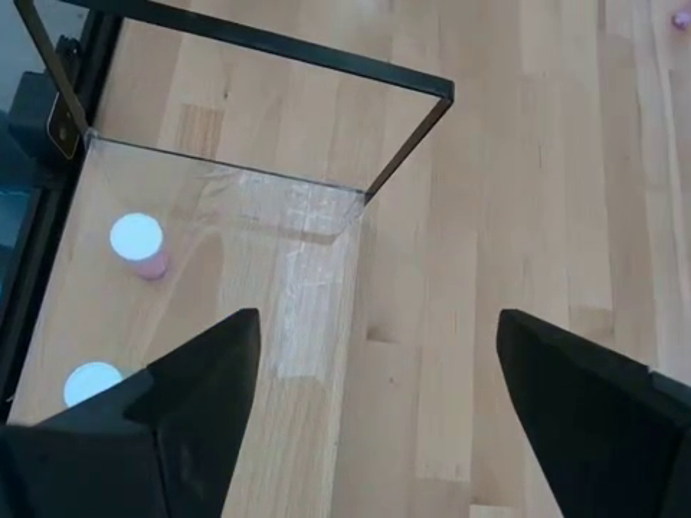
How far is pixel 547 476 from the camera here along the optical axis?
0.090m

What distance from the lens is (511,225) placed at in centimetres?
43.7

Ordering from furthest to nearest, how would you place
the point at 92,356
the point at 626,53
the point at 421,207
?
the point at 626,53 > the point at 421,207 > the point at 92,356

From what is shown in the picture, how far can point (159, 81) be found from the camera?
0.384m

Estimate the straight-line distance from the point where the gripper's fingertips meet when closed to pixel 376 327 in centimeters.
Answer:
27.3

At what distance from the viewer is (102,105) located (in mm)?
368

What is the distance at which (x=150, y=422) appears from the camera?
6.1 centimetres

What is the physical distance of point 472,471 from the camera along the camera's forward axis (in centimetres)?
37.2

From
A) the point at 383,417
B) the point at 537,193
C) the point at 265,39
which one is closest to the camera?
the point at 265,39

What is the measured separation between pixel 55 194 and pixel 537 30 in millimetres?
493

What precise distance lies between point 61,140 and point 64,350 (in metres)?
0.144

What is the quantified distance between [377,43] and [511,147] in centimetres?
16.3

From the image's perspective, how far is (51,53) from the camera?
0.745 feet

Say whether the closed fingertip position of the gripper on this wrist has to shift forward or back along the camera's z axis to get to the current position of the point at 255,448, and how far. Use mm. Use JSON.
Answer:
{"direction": "forward", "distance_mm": 183}

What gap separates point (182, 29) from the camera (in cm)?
20.1

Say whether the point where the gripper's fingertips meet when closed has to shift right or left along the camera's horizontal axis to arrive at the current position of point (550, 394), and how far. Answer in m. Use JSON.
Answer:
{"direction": "right", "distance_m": 0.031}

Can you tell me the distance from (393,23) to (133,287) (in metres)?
0.349

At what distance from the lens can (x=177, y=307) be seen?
301mm

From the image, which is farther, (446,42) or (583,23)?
(583,23)

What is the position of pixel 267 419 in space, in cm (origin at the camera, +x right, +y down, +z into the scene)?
(-5.0, 10.3, 29.9)

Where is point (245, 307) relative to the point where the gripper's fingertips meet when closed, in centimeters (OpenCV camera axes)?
(-7.4, 1.4, 20.3)

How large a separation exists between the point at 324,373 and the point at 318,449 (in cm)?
4.8

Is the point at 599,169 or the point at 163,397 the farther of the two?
the point at 599,169

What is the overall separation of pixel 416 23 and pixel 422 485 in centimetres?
42.1

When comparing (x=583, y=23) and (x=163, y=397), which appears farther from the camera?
(x=583, y=23)

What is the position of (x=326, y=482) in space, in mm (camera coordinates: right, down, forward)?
(-13, 143, 299)

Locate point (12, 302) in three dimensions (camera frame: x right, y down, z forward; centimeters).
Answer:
(-23.0, 3.0, 31.4)
